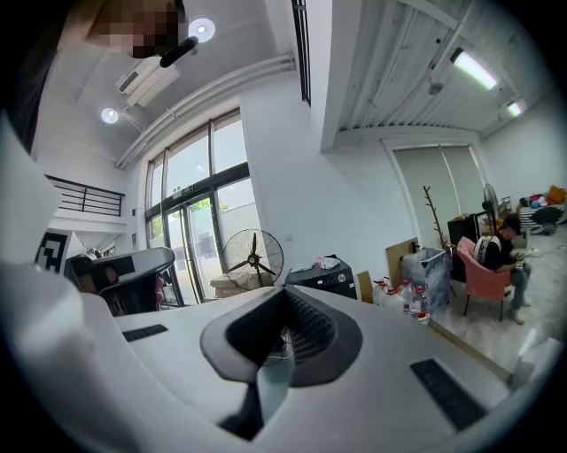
pixel column 361, row 149 range from camera = 2.43 metres.
measured depth of the floor fan at column 253, row 257 = 2.15 metres.
measured depth of pixel column 204, row 284 = 3.26 metres.
